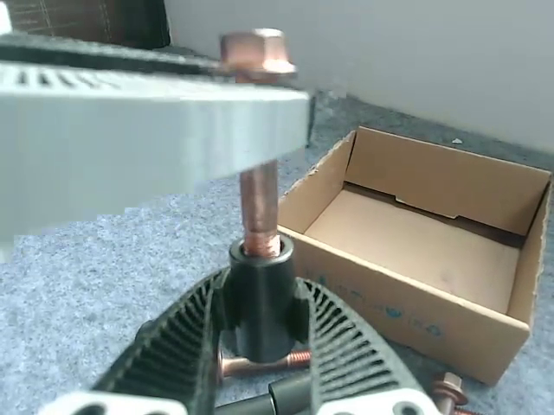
I want to know how far the point at (x=459, y=392) is from the camera. (Unit: cm)
19 cm.
What's the z-distance of the point at (x=286, y=165) from the camera, in cm?
39 cm.
Tell me how far it is between the point at (x=286, y=165) and the black sleeve near (x=258, y=297). (Unit: cm)
29 cm.
Does the point at (x=133, y=244) appear deeper in the image than the black sleeve near (x=258, y=297)? True or false?
True.
What depth does the camera see the point at (x=468, y=134) at, in cm?
44 cm.
Which is nearer in depth, the point at (x=435, y=194) or the point at (x=129, y=335)?
The point at (x=129, y=335).
